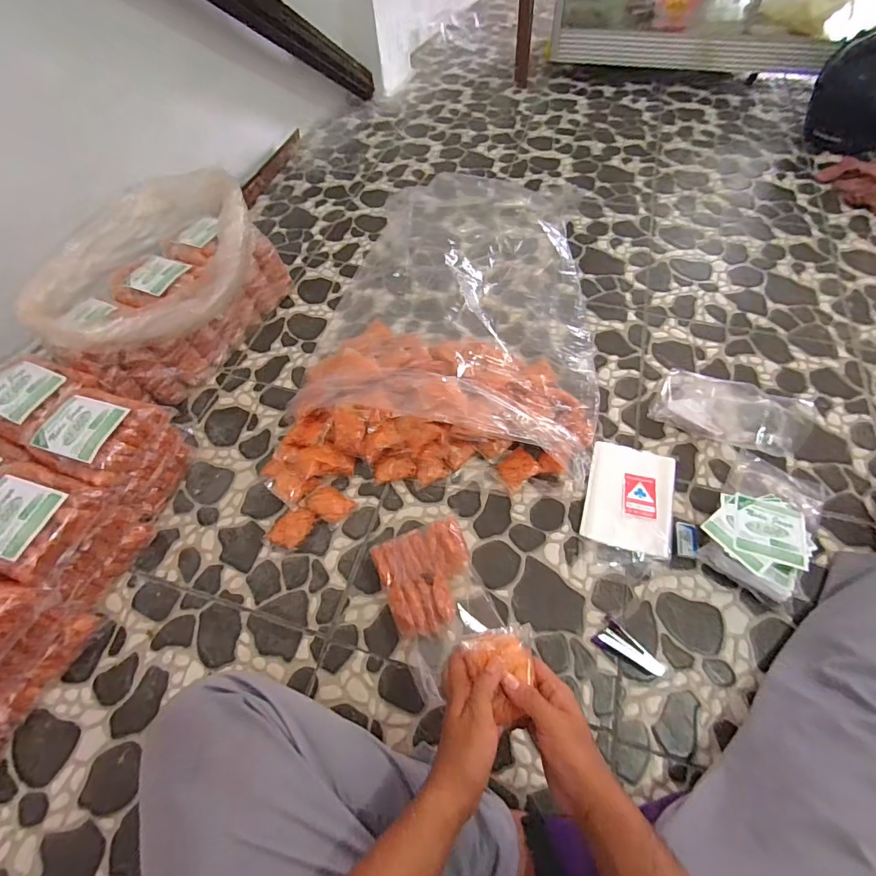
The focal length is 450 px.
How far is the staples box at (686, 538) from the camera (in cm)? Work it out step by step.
Edges: (686, 523), (686, 558)
Actual span ≈ 5.6 cm
Span in the image = 558 - 523 = 35 px
Depth = focal length * actual span / span in the image = 450 * 5.6 / 35 = 72.0 cm
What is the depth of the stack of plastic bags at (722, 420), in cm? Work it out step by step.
Edges: (659, 391), (810, 433)
Actual span ≈ 28.5 cm
Span in the image = sqrt((810 - 659)^2 + (433 - 391)^2) = 157 px
Depth = focal length * actual span / span in the image = 450 * 28.5 / 157 = 81.7 cm
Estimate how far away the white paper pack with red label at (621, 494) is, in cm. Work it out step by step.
Edges: (640, 450), (623, 551)
Actual span ≈ 16.9 cm
Span in the image = sqrt((640 - 623)^2 + (551 - 450)^2) = 102 px
Depth = focal length * actual span / span in the image = 450 * 16.9 / 102 = 74.6 cm
